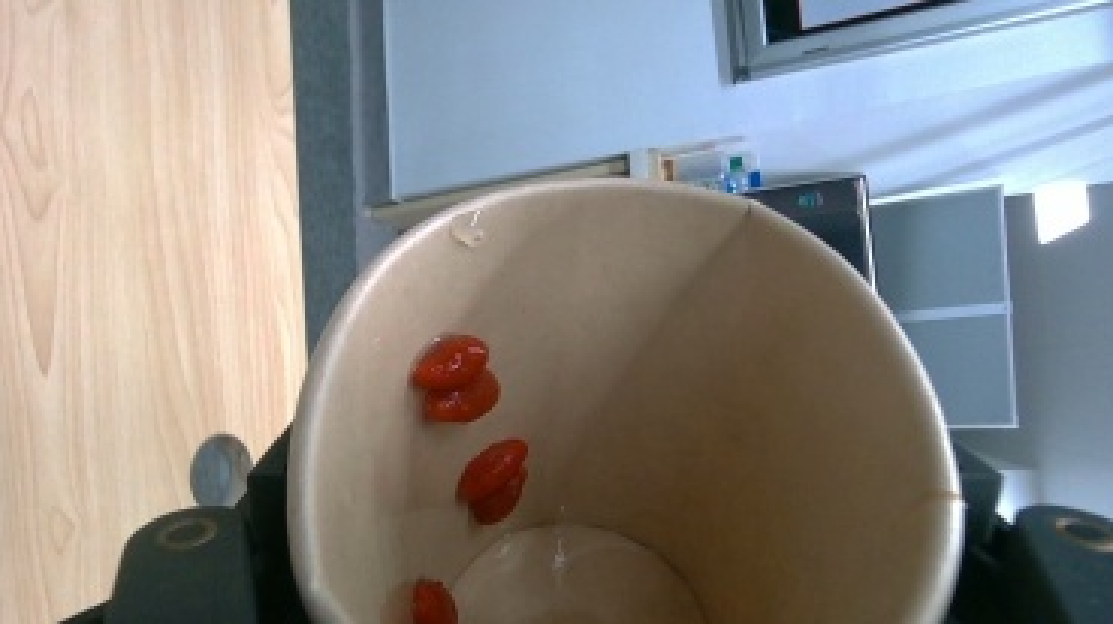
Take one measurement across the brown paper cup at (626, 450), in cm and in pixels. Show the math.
Actual span ≈ 7.2 cm
Edges: (291, 450), (951, 450)
Span in the image = 951 - 291 = 660 px
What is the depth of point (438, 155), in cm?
159.3
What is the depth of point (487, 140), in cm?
154.9
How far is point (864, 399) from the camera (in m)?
0.084
